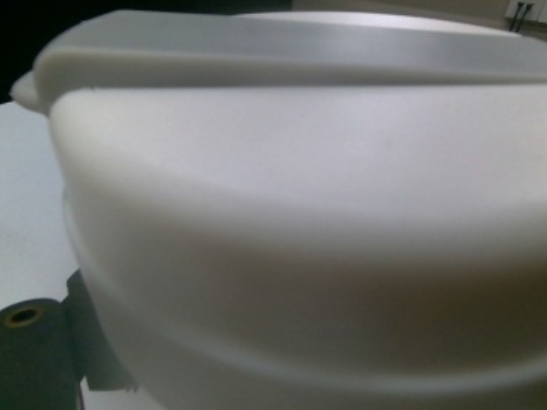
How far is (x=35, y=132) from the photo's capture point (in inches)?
12.96

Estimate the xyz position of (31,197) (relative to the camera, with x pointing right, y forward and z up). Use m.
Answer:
(-0.164, 0.254, 0.005)

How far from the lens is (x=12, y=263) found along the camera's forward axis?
0.675 ft

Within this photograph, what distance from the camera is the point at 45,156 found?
0.298 metres

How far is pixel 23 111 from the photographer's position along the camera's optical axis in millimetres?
363

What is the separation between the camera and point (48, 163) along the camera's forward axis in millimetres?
291

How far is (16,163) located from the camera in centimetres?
28.9

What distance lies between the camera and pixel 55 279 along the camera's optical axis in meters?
0.198

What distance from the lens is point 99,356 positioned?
0.073m

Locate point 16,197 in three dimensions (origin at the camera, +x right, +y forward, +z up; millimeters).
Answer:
(-174, 254, 5)

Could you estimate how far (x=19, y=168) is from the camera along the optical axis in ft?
0.931
